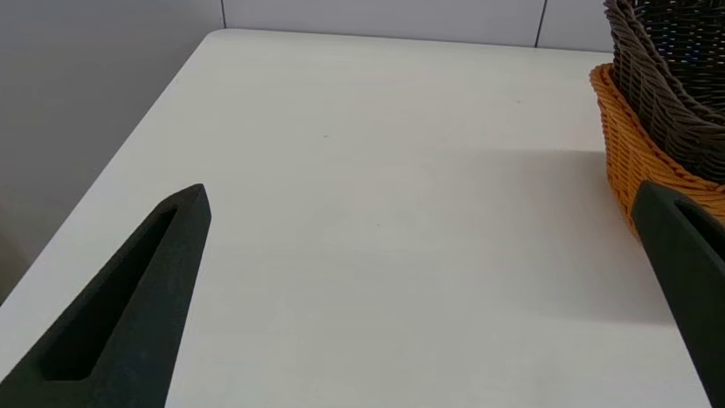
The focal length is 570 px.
Range to pixel [591, 259]? -> 41 centimeters
I need the depth offset of pixel [516, 196] relative to pixel [497, 339], please. -> 12 centimeters
Please report the distance between the lens and pixel [369, 14]. -> 70 centimeters
From where this photo was taken, how far away is pixel [145, 291]? -> 9 centimeters
Could you check if pixel [279, 312] is closer to the camera than 20 centimeters? Answer yes or no. -> No
So how far away from us is pixel [667, 213] in this picture? -> 11 centimeters
Pixel [279, 312] from pixel [591, 259], distance? -> 23 centimeters
